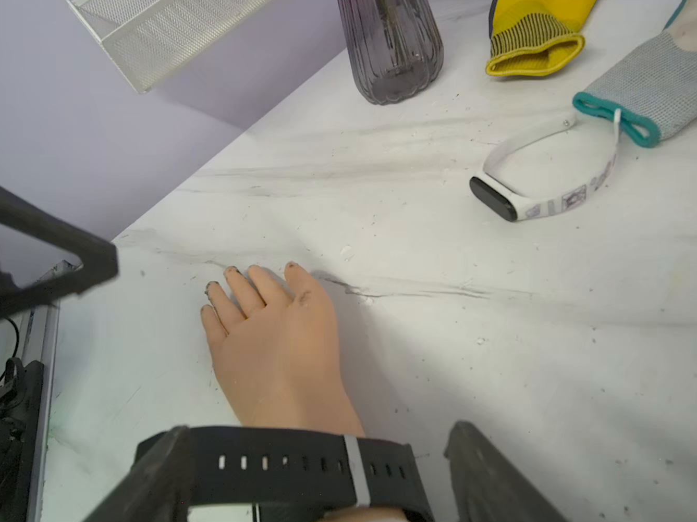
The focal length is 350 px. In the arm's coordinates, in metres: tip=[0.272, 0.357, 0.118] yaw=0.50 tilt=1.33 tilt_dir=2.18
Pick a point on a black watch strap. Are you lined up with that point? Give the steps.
Black watch strap: pixel (304, 474)
Going straight down, the gripper lands at: (364, 485)
Error right in the picture ≈ -0.016 m
Error up in the picture ≈ 0.001 m
Picture right, in the arm's axes = (cos(yaw), sin(yaw)) = (cos(0.50), sin(0.50)) = (0.878, 0.479)
Picture up, in the arm's axes = (-sin(yaw), cos(yaw)) = (-0.479, 0.878)
Move = error right × picture right + error up × picture up = -0.016 × (0.878, 0.479) + 0.001 × (-0.479, 0.878) = (-0.015, -0.007) m
New position = tip + move = (0.272, 0.357) + (-0.015, -0.007) = (0.257, 0.350) m
Length of the move = √((-0.015)² + (-0.007)²) = 0.017 m
Lined up (within 0.02 m)? 0.017 < 0.02, so yes
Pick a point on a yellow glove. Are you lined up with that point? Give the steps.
Yellow glove: pixel (543, 3)
Going straight down, the gripper lands at: (364, 485)
Error right in the picture ≈ 0.217 m
Error up in the picture ≈ 0.369 m
Picture right, in the arm's axes = (cos(yaw), sin(yaw)) = (cos(0.50), sin(0.50)) = (0.878, 0.479)
Picture up, in the arm's axes = (-sin(yaw), cos(yaw)) = (-0.479, 0.878)
Move = error right × picture right + error up × picture up = 0.217 × (0.878, 0.479) + 0.369 × (-0.479, 0.878) = (0.014, 0.428) m
New position = tip + move = (0.272, 0.357) + (0.014, 0.428) = (0.286, 0.785) m
Length of the move = √(0.014² + 0.428²) = 0.428 m
Lined up (within 0.02 m)? 0.428 ≥ 0.02, so no
